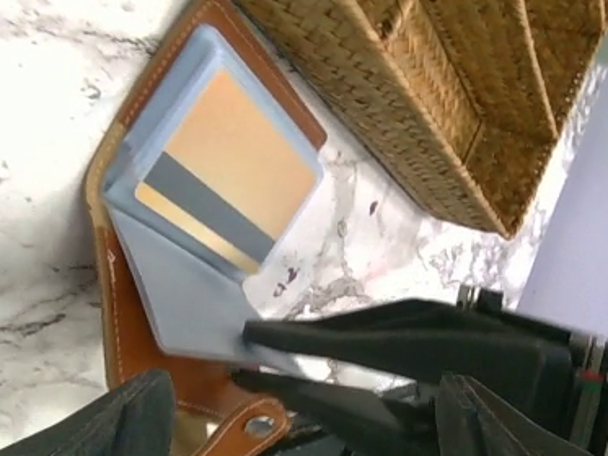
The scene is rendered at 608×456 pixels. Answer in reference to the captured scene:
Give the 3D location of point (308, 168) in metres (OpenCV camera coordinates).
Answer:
(0.002, -0.025, 0.284)

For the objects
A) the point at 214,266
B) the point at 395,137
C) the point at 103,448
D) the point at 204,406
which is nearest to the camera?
the point at 103,448

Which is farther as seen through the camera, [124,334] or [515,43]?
[515,43]

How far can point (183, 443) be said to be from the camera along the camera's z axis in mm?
203

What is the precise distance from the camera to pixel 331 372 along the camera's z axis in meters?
0.42

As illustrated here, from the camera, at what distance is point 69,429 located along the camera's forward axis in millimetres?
99

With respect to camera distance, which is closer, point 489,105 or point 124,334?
point 124,334

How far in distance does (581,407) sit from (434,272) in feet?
1.09

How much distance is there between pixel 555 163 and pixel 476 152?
28.5 centimetres

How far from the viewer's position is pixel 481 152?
473mm

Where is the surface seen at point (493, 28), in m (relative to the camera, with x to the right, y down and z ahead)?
(0.101, -0.106, 0.348)

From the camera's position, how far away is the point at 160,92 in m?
0.23

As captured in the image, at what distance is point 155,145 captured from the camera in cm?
21.9

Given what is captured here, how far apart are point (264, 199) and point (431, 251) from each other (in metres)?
0.26

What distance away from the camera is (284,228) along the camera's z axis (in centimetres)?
28.6

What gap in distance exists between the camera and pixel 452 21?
363 mm

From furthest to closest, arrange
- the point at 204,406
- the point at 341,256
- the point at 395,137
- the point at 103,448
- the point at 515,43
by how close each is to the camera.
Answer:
the point at 341,256 → the point at 515,43 → the point at 395,137 → the point at 204,406 → the point at 103,448

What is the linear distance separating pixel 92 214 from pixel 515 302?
2.140 feet

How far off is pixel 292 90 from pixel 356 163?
0.09m

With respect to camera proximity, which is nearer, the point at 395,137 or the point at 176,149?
the point at 176,149

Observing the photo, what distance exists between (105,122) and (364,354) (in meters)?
0.12

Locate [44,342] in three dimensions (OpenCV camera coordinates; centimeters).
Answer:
(-9.2, 4.1, 22.8)

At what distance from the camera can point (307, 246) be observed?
1.144 ft
